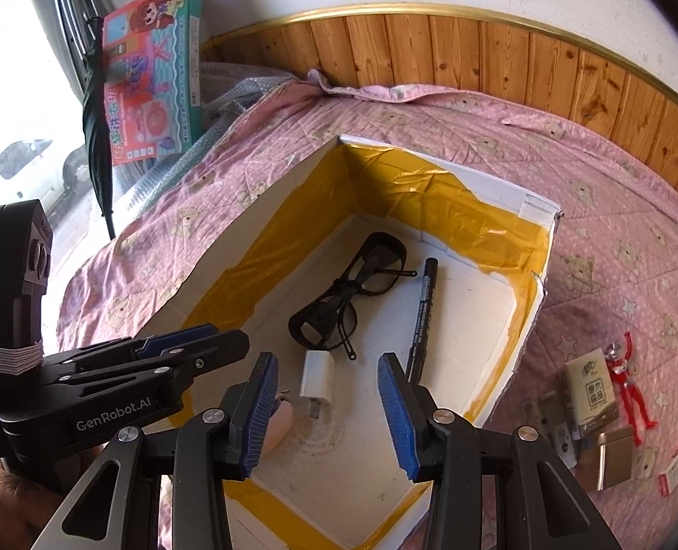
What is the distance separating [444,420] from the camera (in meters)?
0.076

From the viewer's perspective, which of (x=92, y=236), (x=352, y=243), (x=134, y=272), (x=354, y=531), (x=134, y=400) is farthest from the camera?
(x=92, y=236)

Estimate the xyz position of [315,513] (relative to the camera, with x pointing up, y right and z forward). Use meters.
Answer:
(-0.203, -0.017, 0.189)

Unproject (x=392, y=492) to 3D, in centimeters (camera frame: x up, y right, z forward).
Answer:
(-17.9, 4.7, 19.1)

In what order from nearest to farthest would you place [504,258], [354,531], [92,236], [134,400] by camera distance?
[134,400] < [354,531] < [504,258] < [92,236]

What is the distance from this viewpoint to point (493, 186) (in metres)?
0.210

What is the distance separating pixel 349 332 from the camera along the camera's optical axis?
0.281 metres

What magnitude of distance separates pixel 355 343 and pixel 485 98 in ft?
1.623

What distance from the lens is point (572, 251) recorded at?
0.280m

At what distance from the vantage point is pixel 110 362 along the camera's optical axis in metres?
0.133

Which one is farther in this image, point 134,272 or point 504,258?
point 134,272

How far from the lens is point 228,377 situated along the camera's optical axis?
0.276 meters

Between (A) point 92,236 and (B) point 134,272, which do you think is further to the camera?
(A) point 92,236

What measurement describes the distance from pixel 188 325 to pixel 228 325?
4.7 cm

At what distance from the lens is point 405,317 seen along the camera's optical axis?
281mm

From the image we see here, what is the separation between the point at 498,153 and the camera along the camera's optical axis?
39.2 centimetres

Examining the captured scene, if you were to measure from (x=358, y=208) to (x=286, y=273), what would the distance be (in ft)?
0.395

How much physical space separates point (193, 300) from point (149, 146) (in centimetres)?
61.6

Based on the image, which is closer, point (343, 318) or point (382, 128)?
point (343, 318)

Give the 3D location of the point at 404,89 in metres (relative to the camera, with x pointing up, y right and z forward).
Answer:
(0.382, 0.138, 0.504)

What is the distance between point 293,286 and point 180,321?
5.30 inches

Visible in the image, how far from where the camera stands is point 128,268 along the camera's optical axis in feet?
1.306

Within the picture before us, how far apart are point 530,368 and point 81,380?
33.0cm
